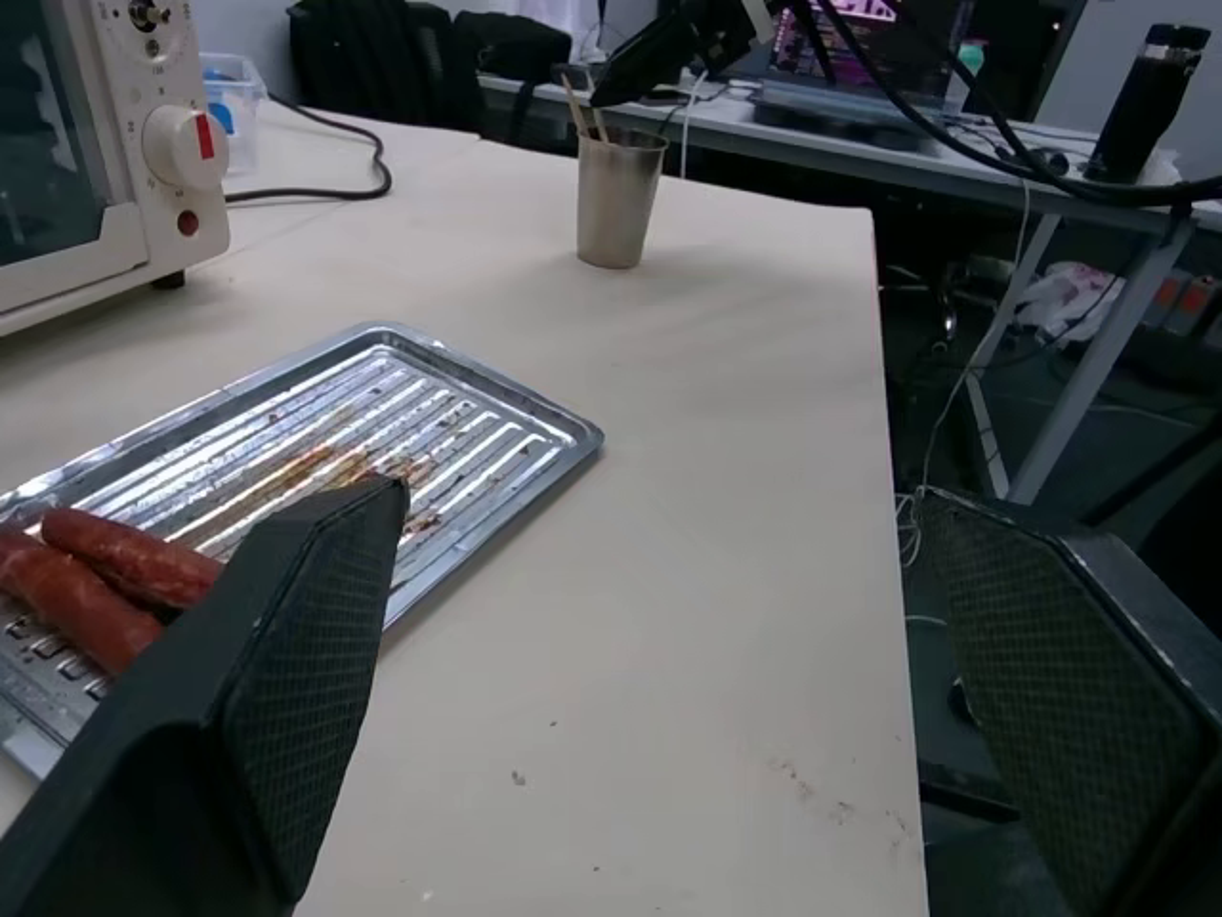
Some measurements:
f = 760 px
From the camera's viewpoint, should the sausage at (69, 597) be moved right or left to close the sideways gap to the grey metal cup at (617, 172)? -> right
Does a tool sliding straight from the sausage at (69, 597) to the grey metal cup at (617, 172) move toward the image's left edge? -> no
